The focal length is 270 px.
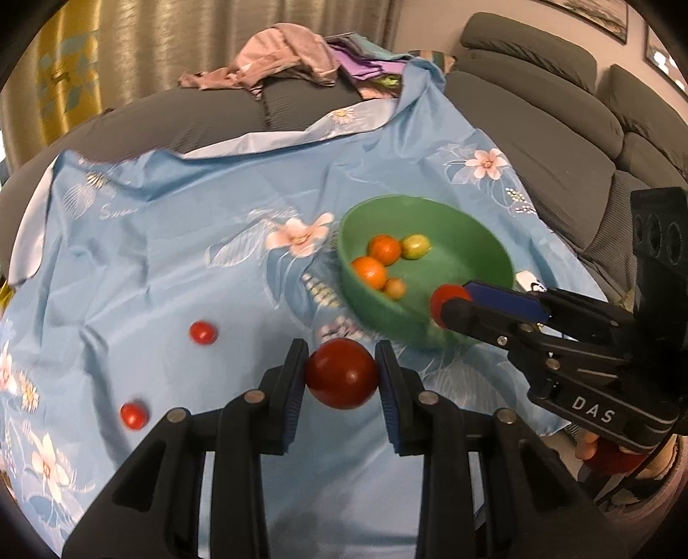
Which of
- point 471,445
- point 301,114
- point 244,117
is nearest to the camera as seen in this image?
point 471,445

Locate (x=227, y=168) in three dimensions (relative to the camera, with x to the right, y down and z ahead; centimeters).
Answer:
(-25.2, -24.1, 48.9)

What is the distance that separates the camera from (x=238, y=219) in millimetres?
379

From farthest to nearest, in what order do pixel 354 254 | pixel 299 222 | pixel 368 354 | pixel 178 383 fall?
1. pixel 299 222
2. pixel 354 254
3. pixel 178 383
4. pixel 368 354

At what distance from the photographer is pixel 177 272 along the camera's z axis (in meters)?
0.270

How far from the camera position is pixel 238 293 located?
290 millimetres

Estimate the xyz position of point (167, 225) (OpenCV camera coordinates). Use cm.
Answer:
(-29.2, -9.2, 35.6)

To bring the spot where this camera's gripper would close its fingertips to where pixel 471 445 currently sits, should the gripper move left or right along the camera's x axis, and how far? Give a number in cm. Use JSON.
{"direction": "right", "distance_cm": 3.8}

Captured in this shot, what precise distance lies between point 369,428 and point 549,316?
0.163m

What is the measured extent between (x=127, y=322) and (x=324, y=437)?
0.258 metres

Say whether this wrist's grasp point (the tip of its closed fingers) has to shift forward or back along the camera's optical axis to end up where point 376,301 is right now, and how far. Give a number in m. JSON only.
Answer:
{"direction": "forward", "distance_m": 0.086}

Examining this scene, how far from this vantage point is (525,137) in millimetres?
557

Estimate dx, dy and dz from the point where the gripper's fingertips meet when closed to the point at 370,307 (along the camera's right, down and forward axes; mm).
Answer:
(23, -12, 98)

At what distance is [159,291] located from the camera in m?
0.255

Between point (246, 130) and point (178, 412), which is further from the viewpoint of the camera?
point (246, 130)

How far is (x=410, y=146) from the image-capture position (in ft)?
2.073

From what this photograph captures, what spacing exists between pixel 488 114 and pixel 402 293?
71.0 cm

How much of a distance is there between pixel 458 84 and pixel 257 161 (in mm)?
716

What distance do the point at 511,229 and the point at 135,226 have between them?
713 millimetres

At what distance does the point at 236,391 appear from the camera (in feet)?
0.723

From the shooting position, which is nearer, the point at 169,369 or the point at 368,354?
the point at 368,354

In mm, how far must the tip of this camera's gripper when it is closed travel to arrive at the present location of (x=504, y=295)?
101

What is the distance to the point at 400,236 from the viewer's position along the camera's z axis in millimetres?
361

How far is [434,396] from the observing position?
0.251 feet

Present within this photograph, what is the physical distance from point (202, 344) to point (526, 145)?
2.865 ft

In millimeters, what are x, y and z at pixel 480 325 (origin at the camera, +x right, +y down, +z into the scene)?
(66, 21, 115)
